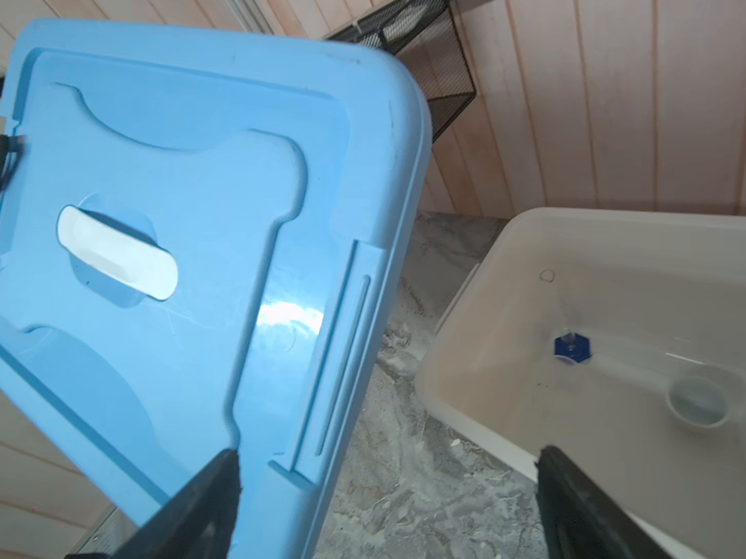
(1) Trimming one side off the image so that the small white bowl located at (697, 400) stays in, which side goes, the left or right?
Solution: left
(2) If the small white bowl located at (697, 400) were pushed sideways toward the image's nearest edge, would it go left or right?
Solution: right
